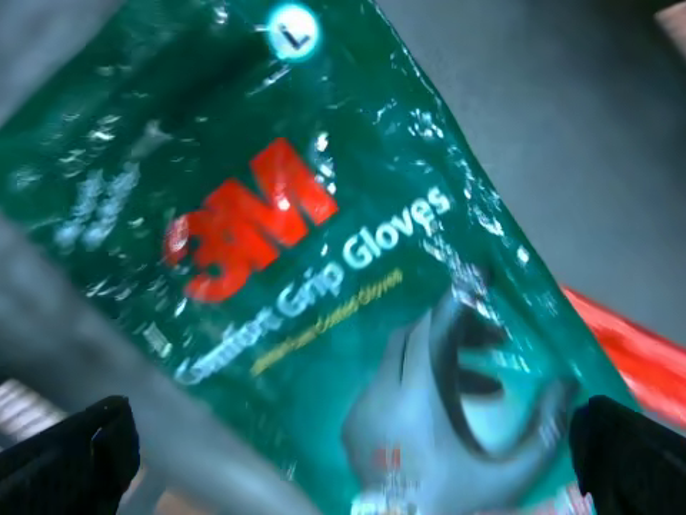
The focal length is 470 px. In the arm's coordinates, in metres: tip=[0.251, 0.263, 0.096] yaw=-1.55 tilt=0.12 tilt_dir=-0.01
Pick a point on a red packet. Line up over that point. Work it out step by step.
Red packet: pixel (660, 365)
Where the gripper would land: (358, 280)
Error right in the picture: about 0.117 m
Error up in the picture: about -0.033 m
Picture right, in the arm's axes = (cos(yaw), sin(yaw)) = (cos(-1.55), sin(-1.55)) = (0.021, -1.000)
Picture up, in the arm's axes = (-sin(yaw), cos(yaw)) = (1.000, 0.021)
Move = error right * picture right + error up * picture up = 0.117 * (0.021, -1.000) + (-0.033) * (1.000, 0.021) = (-0.031, -0.118) m
New position = tip + move = (0.251, 0.263) + (-0.031, -0.118) = (0.220, 0.145) m
Length of the move = sqrt((-0.031)^2 + (-0.118)^2) = 0.122 m
Lined up before the move (within 0.02 m)? 0.122 >= 0.02, so no
